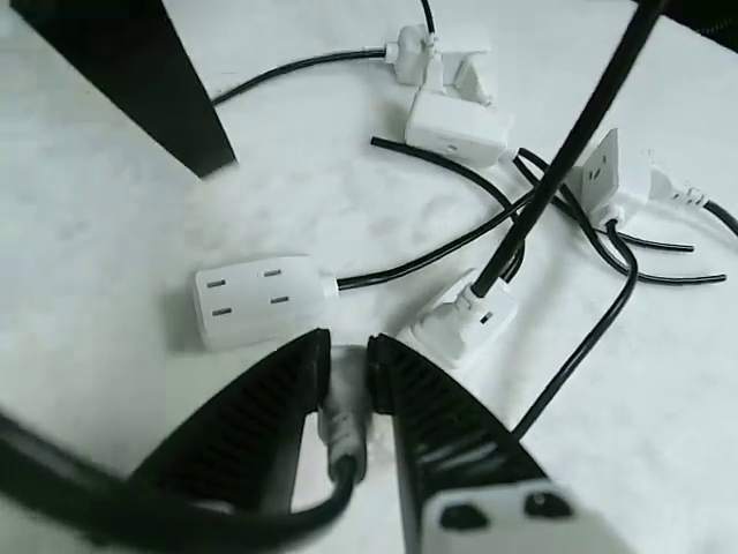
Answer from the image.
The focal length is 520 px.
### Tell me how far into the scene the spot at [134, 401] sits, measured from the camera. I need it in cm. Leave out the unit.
19.8

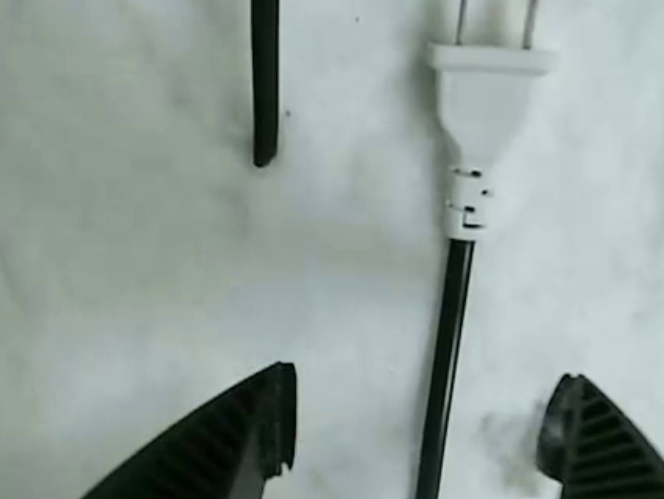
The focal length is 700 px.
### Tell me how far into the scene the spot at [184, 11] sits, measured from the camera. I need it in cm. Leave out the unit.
14.8

